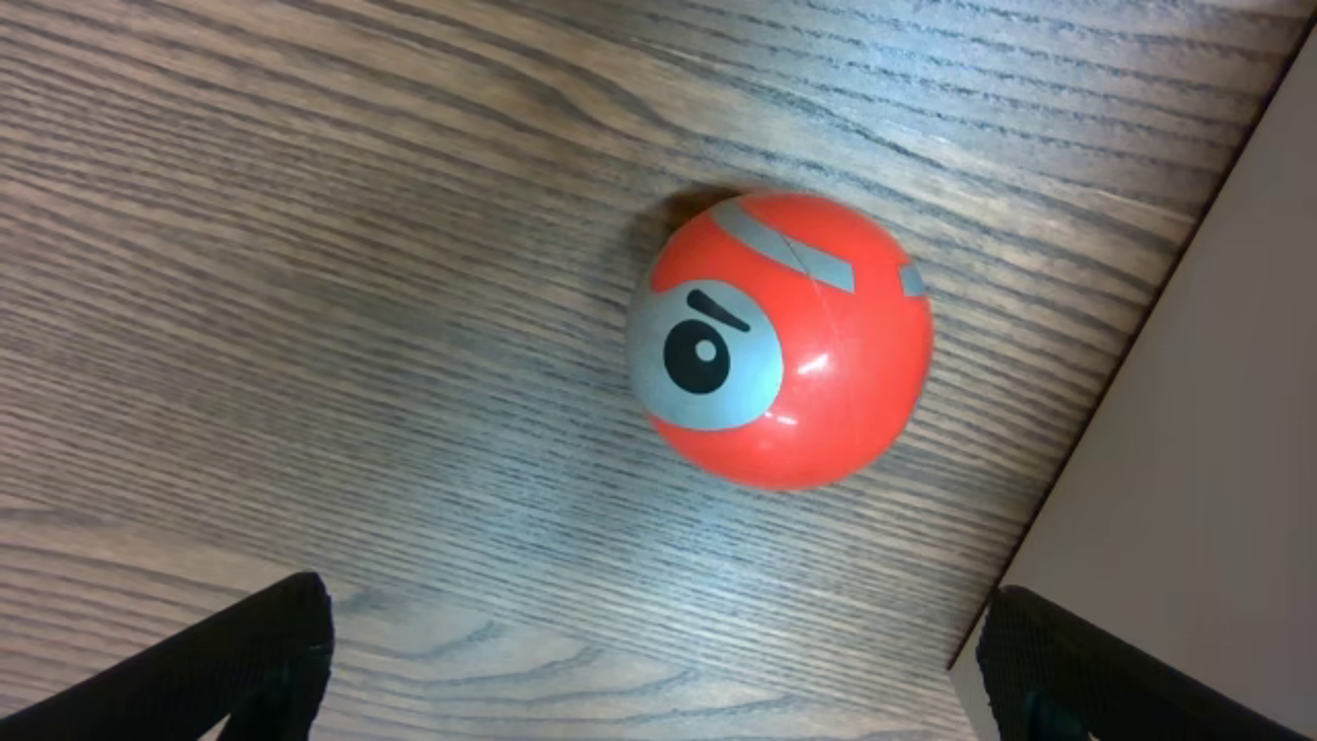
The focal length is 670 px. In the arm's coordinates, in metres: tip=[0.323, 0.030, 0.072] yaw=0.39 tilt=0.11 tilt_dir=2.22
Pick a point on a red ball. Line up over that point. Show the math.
Red ball: at (778, 322)
Going straight down, the gripper lands at: (667, 395)
Gap right in the image ≈ 0.019 m
Gap up in the image ≈ 0.035 m
Image right, in the arm's axes = (cos(yaw), sin(yaw)) = (cos(0.39), sin(0.39)) = (0.925, 0.380)
Image up, in the arm's axes = (-sin(yaw), cos(yaw)) = (-0.380, 0.925)
Move = gap right × image right + gap up × image up = 0.019 × (0.925, 0.380) + 0.035 × (-0.380, 0.925) = (0.004, 0.040) m
Goal = tip + move = (0.323, 0.030) + (0.004, 0.040) = (0.327, 0.070) m
Length of the move = √(0.004² + 0.040²) = 0.040 m
Lined up already (within 0.02 m)? 0.040 ≥ 0.02, so no
